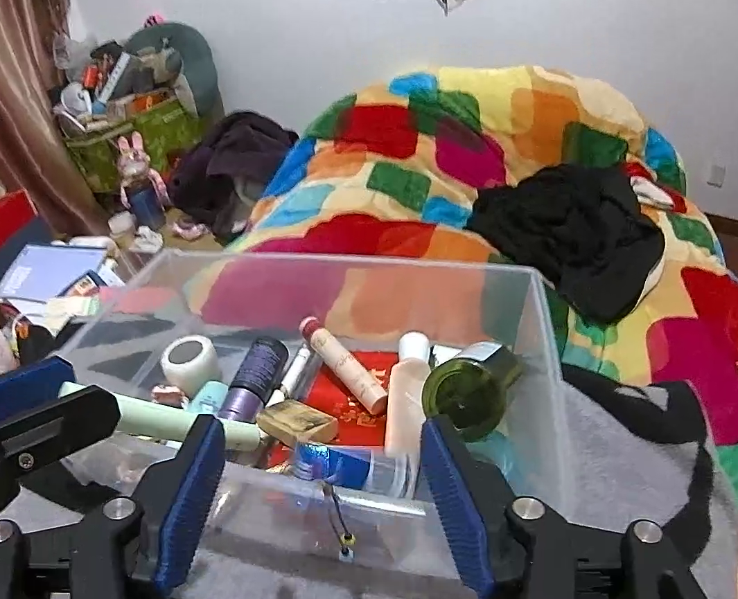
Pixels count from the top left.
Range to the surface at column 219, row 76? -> 1632 millimeters
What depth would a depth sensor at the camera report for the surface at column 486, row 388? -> 186 millimeters
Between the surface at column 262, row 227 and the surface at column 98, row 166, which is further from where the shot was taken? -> the surface at column 98, row 166
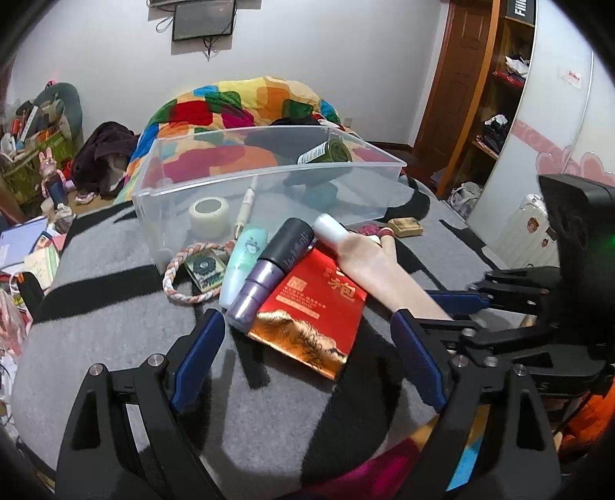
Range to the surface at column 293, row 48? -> 1255 millimeters
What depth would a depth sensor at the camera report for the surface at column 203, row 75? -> 1183 millimeters
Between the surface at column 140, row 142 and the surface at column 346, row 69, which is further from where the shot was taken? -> the surface at column 346, row 69
